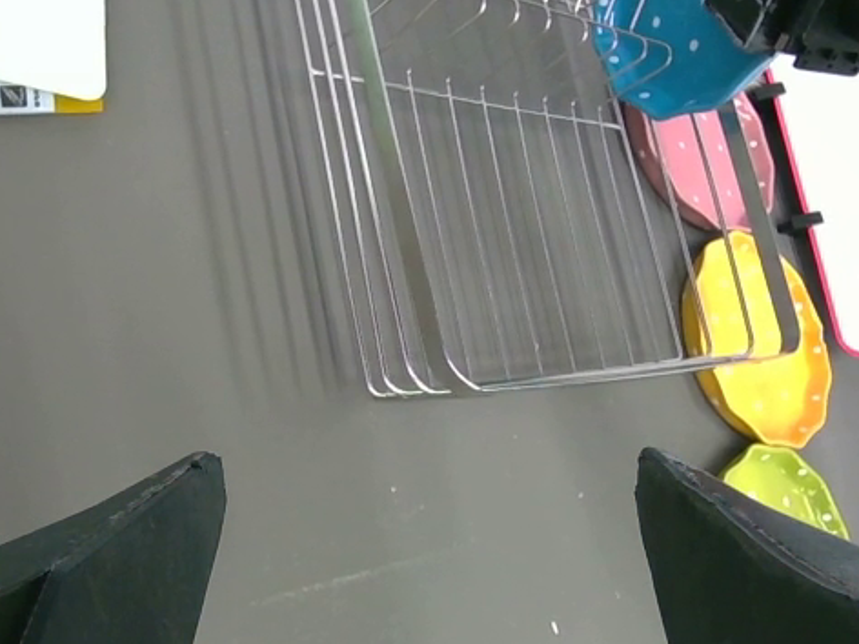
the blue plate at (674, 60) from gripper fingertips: 44.2 cm
